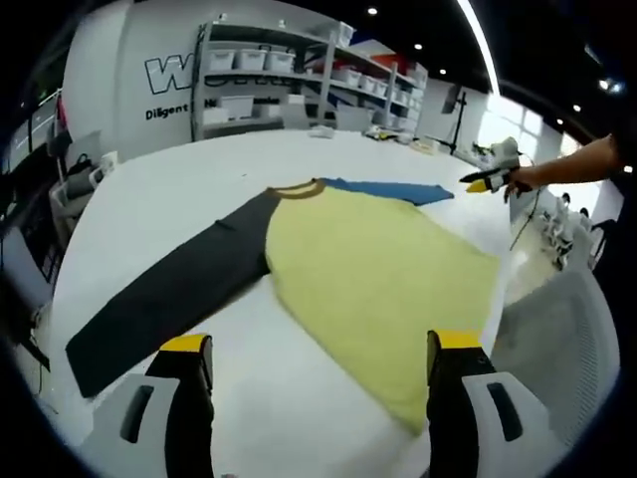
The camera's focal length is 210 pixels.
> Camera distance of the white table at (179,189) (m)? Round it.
0.40 meters.
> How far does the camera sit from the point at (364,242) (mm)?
320 millimeters.
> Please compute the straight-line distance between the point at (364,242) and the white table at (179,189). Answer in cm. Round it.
42 centimeters.
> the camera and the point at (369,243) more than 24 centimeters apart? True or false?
True.
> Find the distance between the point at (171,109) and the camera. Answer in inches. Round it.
62 inches.
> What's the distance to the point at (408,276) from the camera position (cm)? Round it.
27 centimeters.
